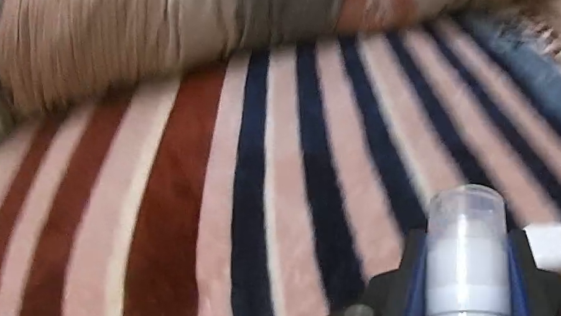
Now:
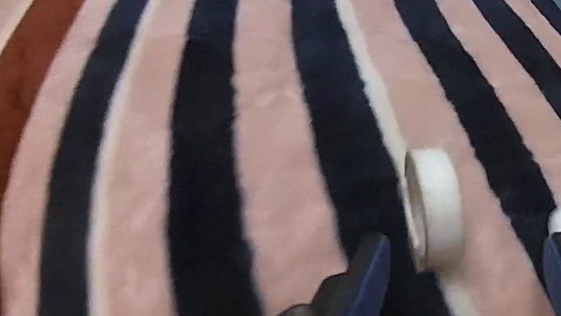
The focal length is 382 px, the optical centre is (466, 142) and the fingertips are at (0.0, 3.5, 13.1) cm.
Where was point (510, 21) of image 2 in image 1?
[506, 118]
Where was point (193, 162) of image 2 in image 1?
[324, 222]
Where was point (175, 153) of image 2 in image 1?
[313, 218]
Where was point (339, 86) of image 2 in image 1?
[400, 176]
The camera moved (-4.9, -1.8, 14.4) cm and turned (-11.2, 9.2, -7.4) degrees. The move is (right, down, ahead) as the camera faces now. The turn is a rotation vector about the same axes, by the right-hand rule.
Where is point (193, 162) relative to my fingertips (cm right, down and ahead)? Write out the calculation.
Match in image 1: (324, 222)
Lens distortion: too large to triangulate
Depth: about 12.7 cm
Right of the camera: about -11.2 cm
Down from the camera: about 0.9 cm
Offset = (right, down, depth) - fingertips = (-11.2, 0.9, 12.7) - (0.0, 3.5, 13.1) = (-11.2, -2.6, -0.4) cm
Is that point where the fingertips would close? no
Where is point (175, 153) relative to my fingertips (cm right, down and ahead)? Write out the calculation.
Match in image 1: (313, 218)
Lens distortion: too large to triangulate
Depth: about 12.6 cm
Right of the camera: about -12.3 cm
Down from the camera: about 0.5 cm
Offset = (right, down, depth) - fingertips = (-12.3, 0.5, 12.6) - (0.0, 3.5, 13.1) = (-12.3, -3.0, -0.5) cm
Is that point where the fingertips would close? no
